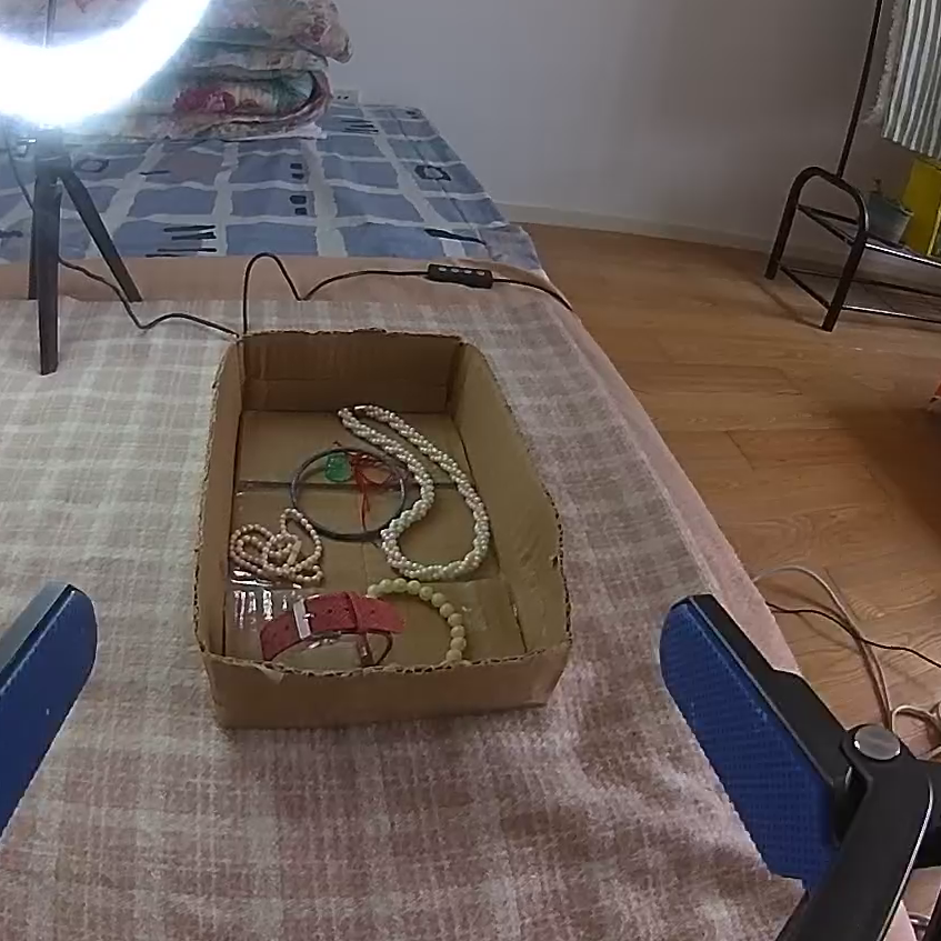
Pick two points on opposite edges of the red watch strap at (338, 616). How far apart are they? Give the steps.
Real size ~ 6.0 cm
Opposite edges: (259, 633), (391, 605)
Apparent size = sqrt((391 - 259)**2 + (633 - 605)**2) = 135 px
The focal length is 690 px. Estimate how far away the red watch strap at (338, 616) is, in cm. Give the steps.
Depth = focal length * real size / apparent size = 690 * 6.0 / 135 = 30.7 cm
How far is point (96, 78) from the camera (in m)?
0.446
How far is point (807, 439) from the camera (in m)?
1.111
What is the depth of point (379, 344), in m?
0.476
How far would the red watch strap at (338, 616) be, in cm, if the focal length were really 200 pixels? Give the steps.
Depth = focal length * real size / apparent size = 200 * 6.0 / 135 = 8.9 cm
